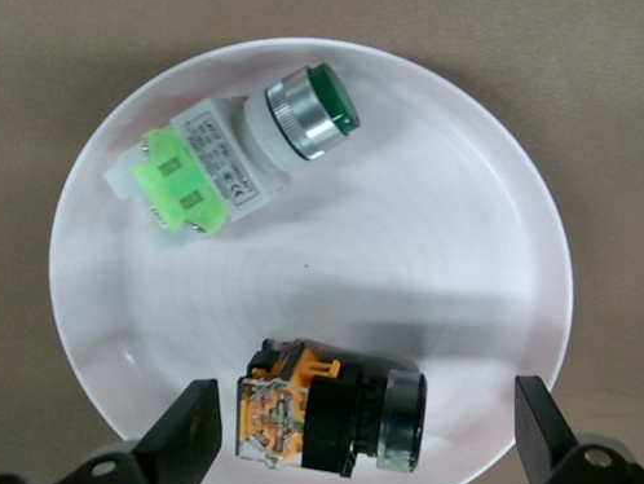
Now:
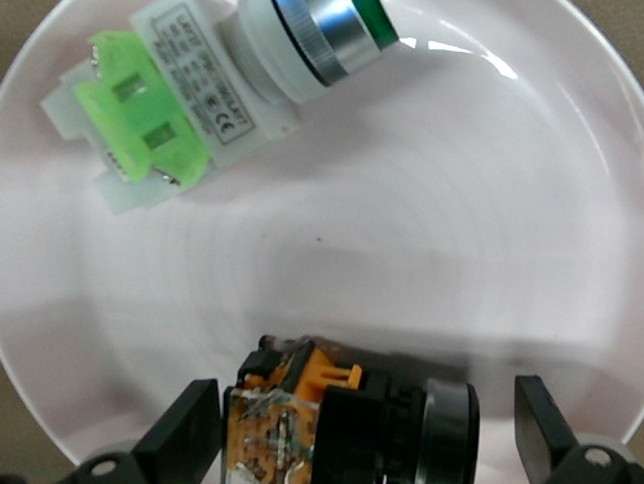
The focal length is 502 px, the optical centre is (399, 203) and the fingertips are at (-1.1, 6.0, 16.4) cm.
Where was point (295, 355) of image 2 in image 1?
[290, 353]
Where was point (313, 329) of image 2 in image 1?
[303, 333]
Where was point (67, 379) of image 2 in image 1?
[116, 374]
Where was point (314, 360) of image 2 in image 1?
[304, 357]
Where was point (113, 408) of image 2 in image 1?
[149, 396]
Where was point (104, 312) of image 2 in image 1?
[144, 322]
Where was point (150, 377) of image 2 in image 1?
[177, 371]
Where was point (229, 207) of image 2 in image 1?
[238, 243]
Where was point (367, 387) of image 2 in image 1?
[343, 376]
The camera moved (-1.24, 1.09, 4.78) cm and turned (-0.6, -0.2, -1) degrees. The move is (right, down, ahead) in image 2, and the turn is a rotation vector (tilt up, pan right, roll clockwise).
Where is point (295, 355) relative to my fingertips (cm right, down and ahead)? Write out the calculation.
Same point in image 1: (290, 353)
Lens distortion: small, but the point shifts too little to triangulate reliably
Estimated depth ≈ 14.7 cm
Right of the camera = (x − centre x) × depth ÷ focal length = (295 − 399) × 14.7 ÷ 502 = -3.0 cm
Down from the camera = (y − centre y) × depth ÷ focal length = (355 − 203) × 14.7 ÷ 502 = 4.5 cm
Offset = (right, down, depth) − fingertips = (-3.0, 4.5, 14.7) − (-1.1, 6.0, 16.4) = (-1.9, -1.5, -1.7) cm
Between the fingers? maybe
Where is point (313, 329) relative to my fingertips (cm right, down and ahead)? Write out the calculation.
Same point in image 1: (303, 333)
Lens distortion: small
With the camera's turn undone = (303, 333) rotated by (0.6, 0.2, 1) degrees = (303, 326)
Shift in x = 303 − 313 = -10 px
Pixels from centre = 303 − 399 = -96 px
Depth = (focal length × move right − pixels from centre × move ahead) ÷ shift = (502 × (-1.24) − (-96) × 4.78) ÷ (-10) = (-622.48 − (-458.88)) ÷ (-10) = -163.6 ÷ (-10) = 16.4 cm
Right of the camera = (x − centre x) × depth ÷ focal length = (313 − 399) × 16.4 ÷ 502 = -2.8 cm
Down from the camera = (y − centre y) × depth ÷ focal length = (329 − 203) × 16.4 ÷ 502 = 4.1 cm
Offset = (right, down, depth) − fingertips = (-2.8, 4.1, 16.4) − (-1.1, 6.0, 16.4) = (-1.7, -1.9, 0.0) cm
Between the fingers? no
